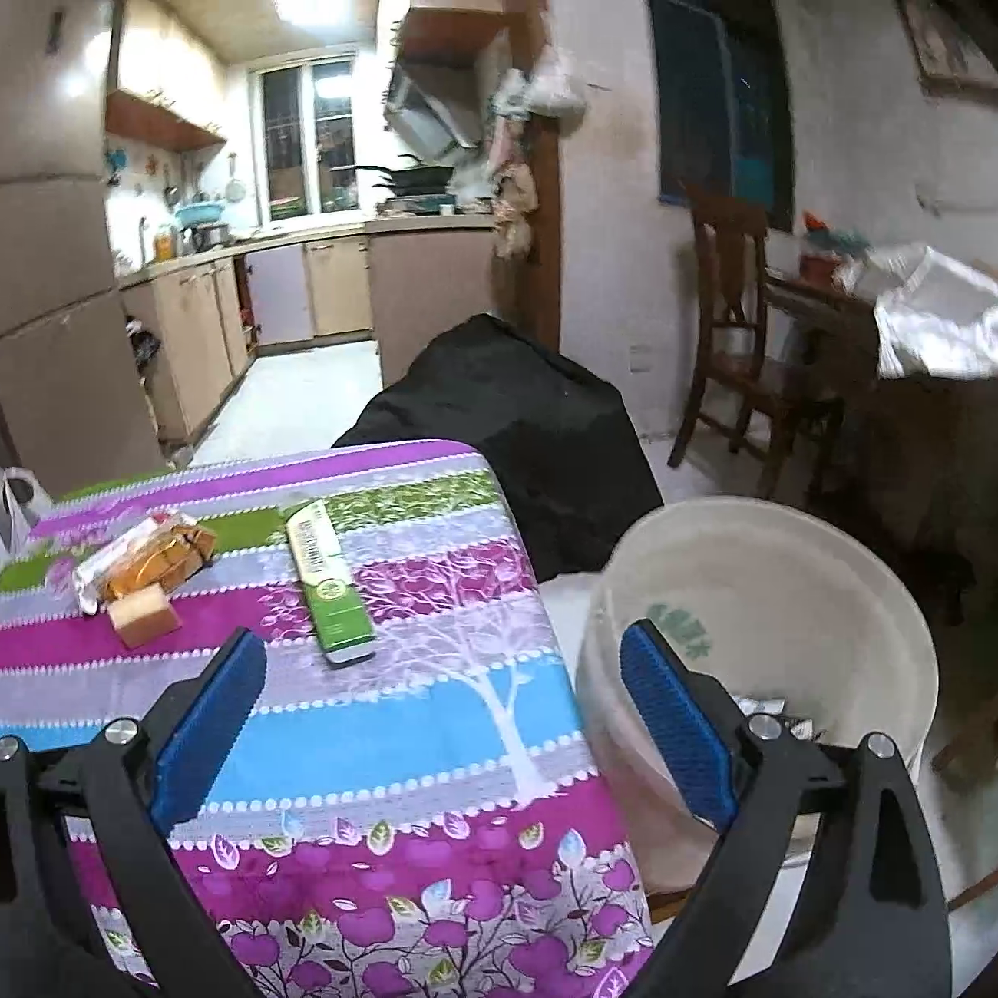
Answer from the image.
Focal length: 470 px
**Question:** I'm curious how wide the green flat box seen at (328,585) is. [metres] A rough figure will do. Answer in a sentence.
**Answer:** The real width of the green flat box seen at (328,585) is roughly 0.04m.

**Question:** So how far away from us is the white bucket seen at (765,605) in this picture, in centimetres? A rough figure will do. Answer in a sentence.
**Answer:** The camera is separated from the white bucket seen at (765,605) by 33cm.

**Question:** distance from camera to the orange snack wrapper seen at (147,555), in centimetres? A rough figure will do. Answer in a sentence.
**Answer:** The camera is separated from the orange snack wrapper seen at (147,555) by 33cm.

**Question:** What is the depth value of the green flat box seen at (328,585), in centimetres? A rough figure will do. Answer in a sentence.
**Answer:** The estimated depth of the green flat box seen at (328,585) from the camera is 31cm.

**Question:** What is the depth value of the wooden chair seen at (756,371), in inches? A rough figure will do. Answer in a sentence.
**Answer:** The z-distance from the camera to the wooden chair seen at (756,371) is 45in.

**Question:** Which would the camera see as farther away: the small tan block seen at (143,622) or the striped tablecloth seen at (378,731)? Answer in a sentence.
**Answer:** Comparing the striped tablecloth seen at (378,731) and the small tan block seen at (143,622), the more distant object is the small tan block.

